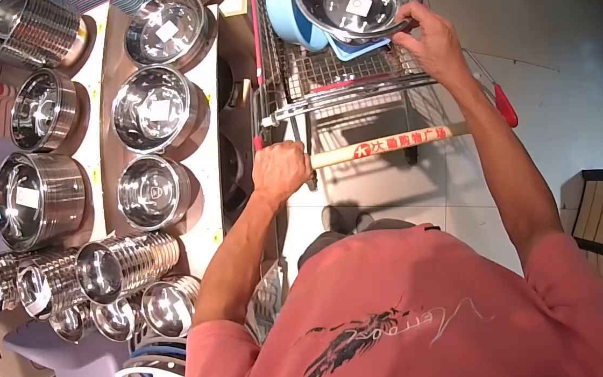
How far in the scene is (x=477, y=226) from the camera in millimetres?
1426

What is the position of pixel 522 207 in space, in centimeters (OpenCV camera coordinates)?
(27.9, 1.5, 35.0)

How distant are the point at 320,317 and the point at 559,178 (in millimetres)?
1723

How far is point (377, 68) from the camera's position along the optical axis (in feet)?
3.563

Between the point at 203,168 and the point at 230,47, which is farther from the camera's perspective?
the point at 230,47

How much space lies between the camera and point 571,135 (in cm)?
137.8

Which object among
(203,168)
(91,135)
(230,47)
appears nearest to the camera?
(91,135)

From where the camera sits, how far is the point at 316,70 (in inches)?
44.53

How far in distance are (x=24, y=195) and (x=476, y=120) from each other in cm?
78.9

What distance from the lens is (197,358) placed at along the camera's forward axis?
1.070 feet

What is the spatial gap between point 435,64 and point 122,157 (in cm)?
65.6

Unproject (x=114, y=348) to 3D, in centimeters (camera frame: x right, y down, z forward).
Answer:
(-54.3, 44.3, 75.4)

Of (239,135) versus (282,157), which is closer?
(282,157)

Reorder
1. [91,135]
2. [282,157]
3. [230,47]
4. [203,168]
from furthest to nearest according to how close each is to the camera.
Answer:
[230,47] → [203,168] → [91,135] → [282,157]

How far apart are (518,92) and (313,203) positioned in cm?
122.4

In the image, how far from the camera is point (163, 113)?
0.710 metres

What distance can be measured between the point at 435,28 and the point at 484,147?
167 millimetres

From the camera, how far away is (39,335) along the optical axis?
2.000ft

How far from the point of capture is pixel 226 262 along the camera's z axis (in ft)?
1.445

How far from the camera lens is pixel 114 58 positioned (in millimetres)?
650

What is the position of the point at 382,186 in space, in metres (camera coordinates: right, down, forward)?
(0.362, -0.011, 1.459)

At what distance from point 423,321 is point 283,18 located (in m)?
0.879
